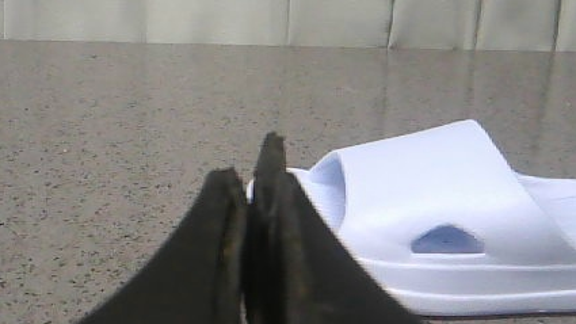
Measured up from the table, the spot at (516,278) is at 0.018 m.
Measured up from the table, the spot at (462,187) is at 0.049 m.
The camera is 0.177 m above the table.
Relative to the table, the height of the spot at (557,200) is 0.021 m.
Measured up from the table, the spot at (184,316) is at 0.133 m.
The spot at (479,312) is 0.000 m above the table.
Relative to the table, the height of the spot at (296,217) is 0.128 m.
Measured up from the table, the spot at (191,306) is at 0.132 m.
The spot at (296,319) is 0.131 m above the table.
